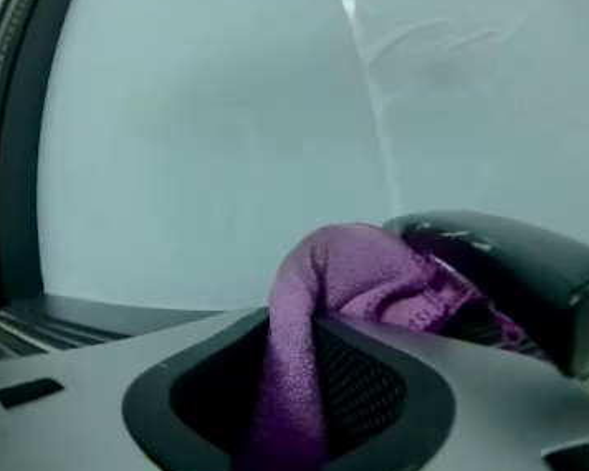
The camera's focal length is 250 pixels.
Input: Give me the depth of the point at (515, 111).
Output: 14.0 centimeters
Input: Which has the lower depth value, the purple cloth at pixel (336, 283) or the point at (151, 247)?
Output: the purple cloth at pixel (336, 283)
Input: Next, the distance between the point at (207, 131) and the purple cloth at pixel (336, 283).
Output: 15.6 centimeters
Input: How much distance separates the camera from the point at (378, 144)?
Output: 16.3 centimeters
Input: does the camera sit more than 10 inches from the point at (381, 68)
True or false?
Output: false
